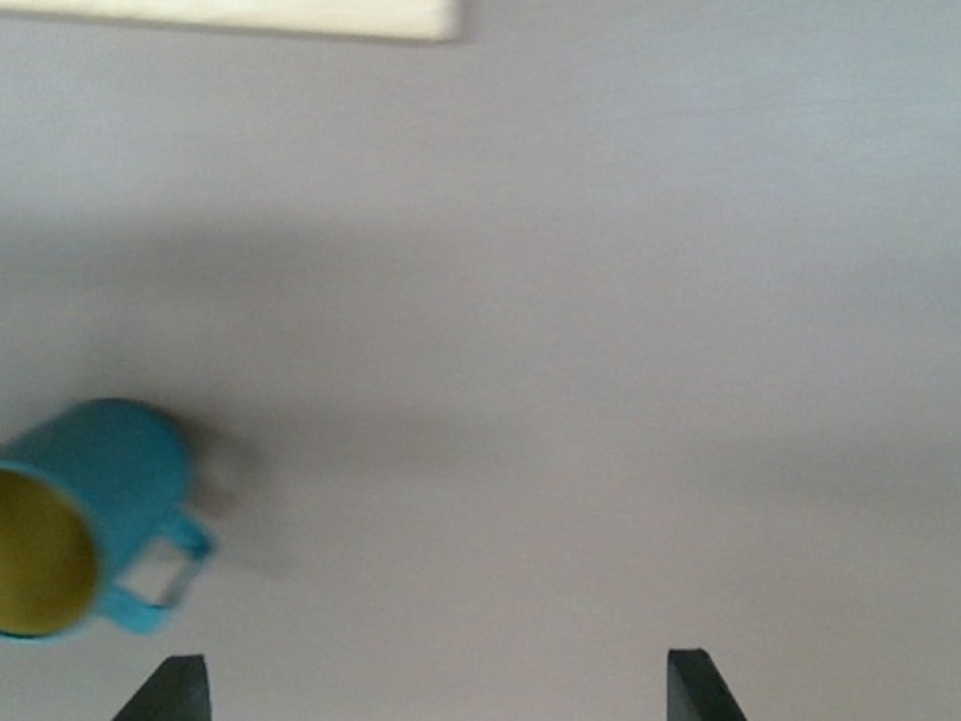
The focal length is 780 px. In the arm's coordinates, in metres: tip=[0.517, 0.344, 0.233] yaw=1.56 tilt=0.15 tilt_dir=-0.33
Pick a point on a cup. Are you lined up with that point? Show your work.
Cup: pixel (29, 535)
Where the gripper would land: (486, 383)
Error right in the image ≈ -0.209 m
Error up in the image ≈ -0.055 m
Image right, in the arm's axes = (cos(yaw), sin(yaw)) = (cos(1.56), sin(1.56)) = (0.011, 1.000)
Image up, in the arm's axes = (-sin(yaw), cos(yaw)) = (-1.000, 0.011)
Move = error right * image right + error up * image up = -0.209 * (0.011, 1.000) + (-0.055) * (-1.000, 0.011) = (0.053, -0.210) m
Goal = tip + move = (0.517, 0.344) + (0.053, -0.210) = (0.570, 0.134) m
Distance to move = sqrt(0.053^2 + (-0.210)^2) = 0.217 m
Lined up (within 0.02 m)? 0.217 >= 0.02, so no
